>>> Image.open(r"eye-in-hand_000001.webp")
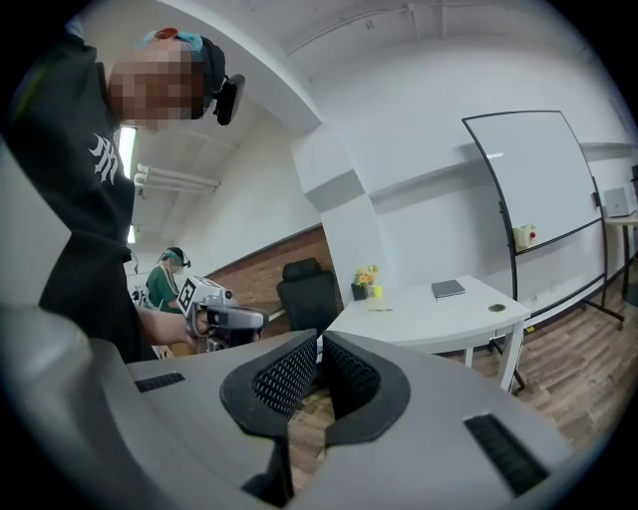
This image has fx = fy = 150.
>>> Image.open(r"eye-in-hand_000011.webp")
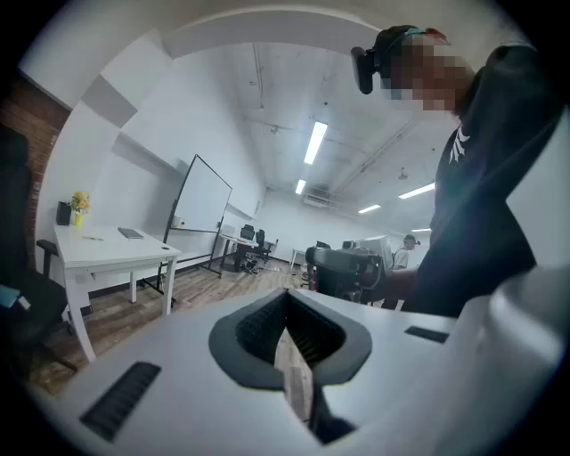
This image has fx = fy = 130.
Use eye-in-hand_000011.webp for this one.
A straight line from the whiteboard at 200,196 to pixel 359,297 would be 60.0 inches long.
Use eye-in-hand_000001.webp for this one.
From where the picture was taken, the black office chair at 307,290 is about 41.5 inches away.
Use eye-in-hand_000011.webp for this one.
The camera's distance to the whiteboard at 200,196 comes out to 49.3 inches.
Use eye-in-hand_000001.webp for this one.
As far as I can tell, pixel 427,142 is 24.7 inches from the camera.
